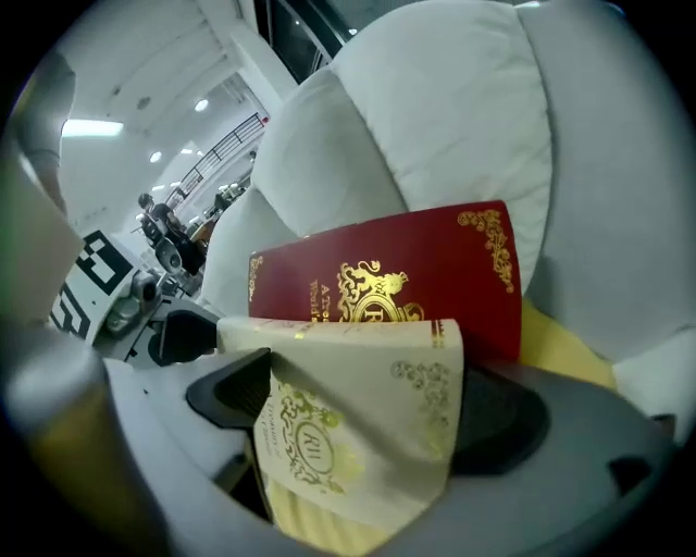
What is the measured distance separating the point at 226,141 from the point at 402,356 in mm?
9012

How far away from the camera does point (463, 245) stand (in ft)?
0.319

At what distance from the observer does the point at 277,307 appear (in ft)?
0.525

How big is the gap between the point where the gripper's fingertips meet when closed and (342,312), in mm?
30

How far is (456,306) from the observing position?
0.107m

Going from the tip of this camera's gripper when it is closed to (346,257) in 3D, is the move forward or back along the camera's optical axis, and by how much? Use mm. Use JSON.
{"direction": "forward", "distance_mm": 25}

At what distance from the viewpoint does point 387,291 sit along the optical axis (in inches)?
4.47

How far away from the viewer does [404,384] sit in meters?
0.081

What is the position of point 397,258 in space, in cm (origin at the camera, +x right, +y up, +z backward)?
(3.1, 1.1, -11.3)

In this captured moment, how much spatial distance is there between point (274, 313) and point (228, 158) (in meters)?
8.910

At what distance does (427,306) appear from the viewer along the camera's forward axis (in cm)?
10.1

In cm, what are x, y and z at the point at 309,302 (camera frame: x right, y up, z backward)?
(-4.0, -2.6, -14.4)

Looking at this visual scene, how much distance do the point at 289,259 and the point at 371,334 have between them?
112 millimetres

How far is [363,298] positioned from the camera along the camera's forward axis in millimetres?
120

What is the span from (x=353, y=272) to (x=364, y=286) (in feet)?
0.048

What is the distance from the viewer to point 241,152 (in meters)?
5.319

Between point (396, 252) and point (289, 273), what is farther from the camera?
point (289, 273)

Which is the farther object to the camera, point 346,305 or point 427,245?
point 346,305

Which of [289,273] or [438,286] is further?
[289,273]

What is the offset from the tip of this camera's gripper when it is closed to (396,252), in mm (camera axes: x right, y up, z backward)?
(38, 68, -8)

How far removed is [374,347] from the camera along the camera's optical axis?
0.091 meters

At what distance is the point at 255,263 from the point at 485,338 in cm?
24.7

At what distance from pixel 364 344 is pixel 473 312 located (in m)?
0.085

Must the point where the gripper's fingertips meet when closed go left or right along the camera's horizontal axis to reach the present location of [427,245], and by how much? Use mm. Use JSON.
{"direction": "right", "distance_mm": 58}

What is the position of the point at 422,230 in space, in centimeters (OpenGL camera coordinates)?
(4.9, 3.1, -10.9)
